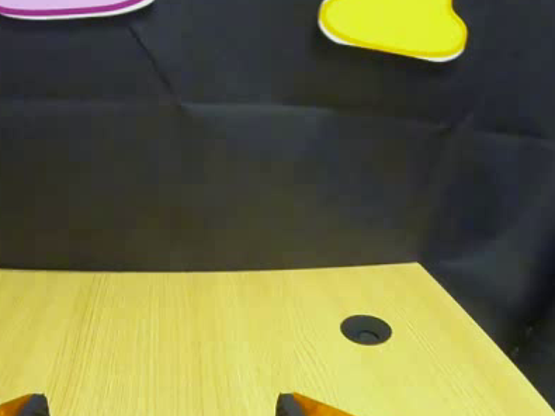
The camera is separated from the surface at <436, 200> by 55.5 cm.
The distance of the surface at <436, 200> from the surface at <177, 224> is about 32.1 cm.
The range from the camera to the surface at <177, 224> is 49.5 cm.
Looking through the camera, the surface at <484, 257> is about 60.6 cm away.
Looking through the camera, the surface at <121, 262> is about 51.3 cm away.
